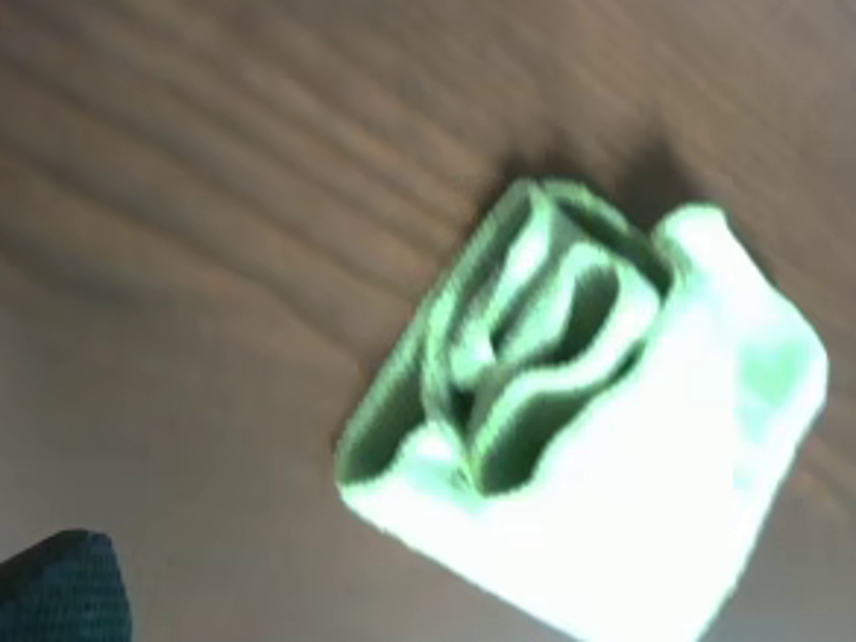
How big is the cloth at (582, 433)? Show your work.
Actual span ≈ 12.8 cm
Edges: (492, 590), (712, 209)
Span in pixels = √((712 - 492)² + (590 - 209)²) = 440 px
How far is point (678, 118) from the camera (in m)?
0.331
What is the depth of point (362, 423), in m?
0.258
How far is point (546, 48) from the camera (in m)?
0.287
